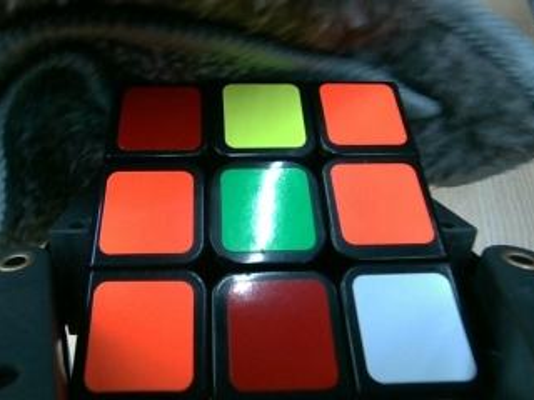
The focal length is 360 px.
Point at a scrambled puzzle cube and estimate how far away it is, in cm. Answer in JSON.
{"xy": [266, 239], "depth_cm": 7.0}
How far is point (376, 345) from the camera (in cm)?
6.0
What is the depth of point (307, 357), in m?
0.06
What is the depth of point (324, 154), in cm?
7.9
